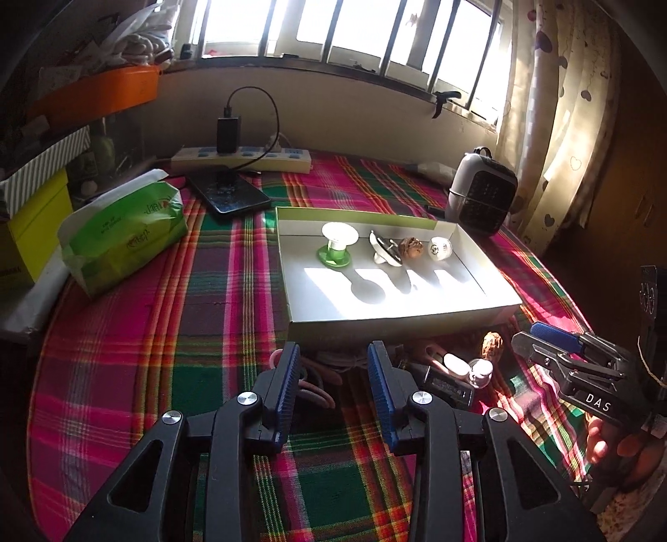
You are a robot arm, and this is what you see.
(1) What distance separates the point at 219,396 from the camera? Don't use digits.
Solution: Fourteen centimetres.
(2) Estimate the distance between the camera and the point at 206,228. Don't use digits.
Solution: Twenty-six centimetres.
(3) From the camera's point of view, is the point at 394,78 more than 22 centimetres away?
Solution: Yes.
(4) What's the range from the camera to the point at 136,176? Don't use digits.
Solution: Thirty-four centimetres.
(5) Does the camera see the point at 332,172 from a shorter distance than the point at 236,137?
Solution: No.
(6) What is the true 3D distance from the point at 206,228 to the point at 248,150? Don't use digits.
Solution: Twenty-three centimetres.
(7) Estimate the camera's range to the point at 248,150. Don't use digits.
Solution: Forty-one centimetres.
